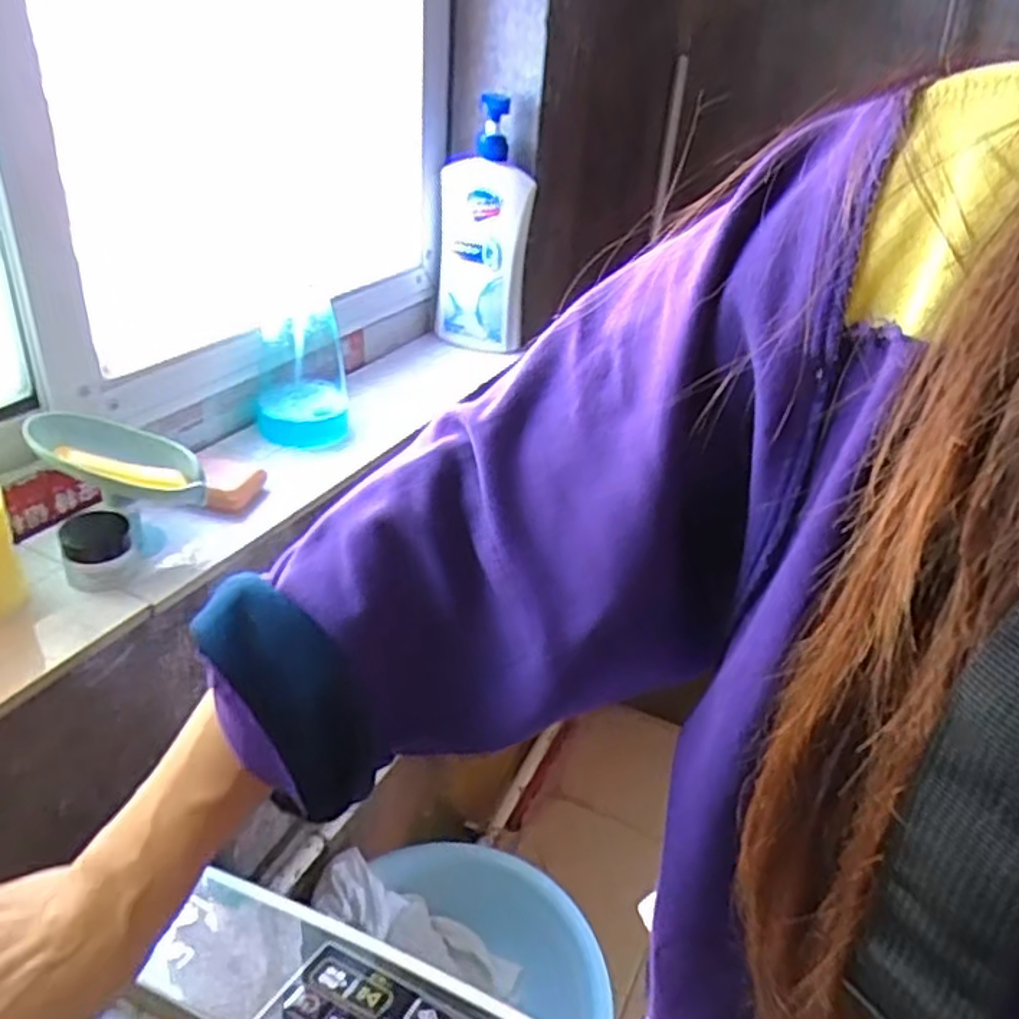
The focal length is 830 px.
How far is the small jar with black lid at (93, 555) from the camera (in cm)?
53.8
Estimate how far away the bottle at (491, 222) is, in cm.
92.1
